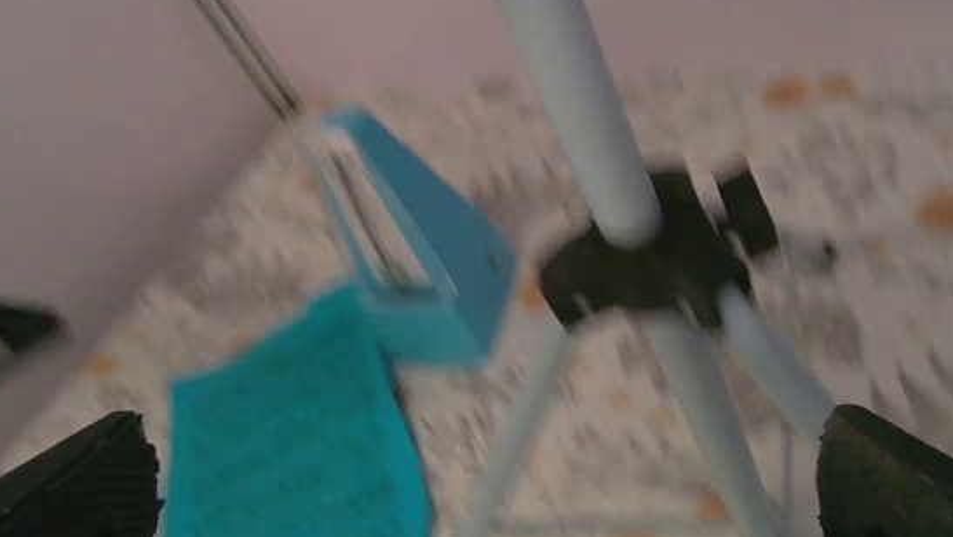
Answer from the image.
Panning which way, left or right, would carry the black clamp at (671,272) out of view before it ever reaches the centre?
Answer: left
Ignoring the half of the frame that the black clamp is missing from, which half remains to look at, left or right?
Answer: right
